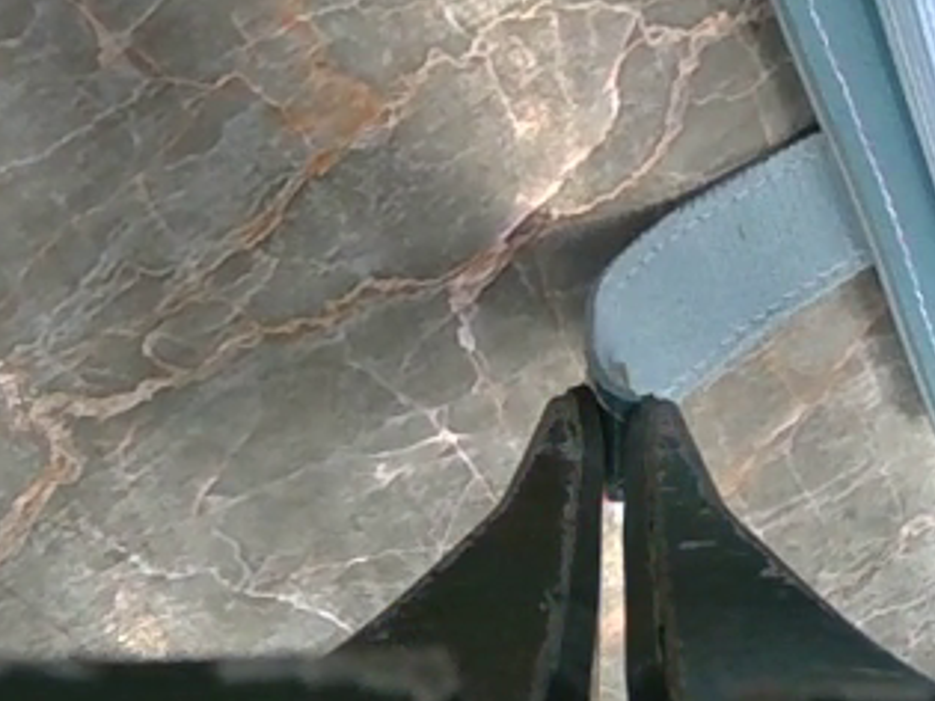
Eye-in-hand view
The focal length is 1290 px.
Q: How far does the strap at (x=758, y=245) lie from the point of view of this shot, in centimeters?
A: 16.6 centimeters
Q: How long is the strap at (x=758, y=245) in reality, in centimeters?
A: 4.1 centimeters
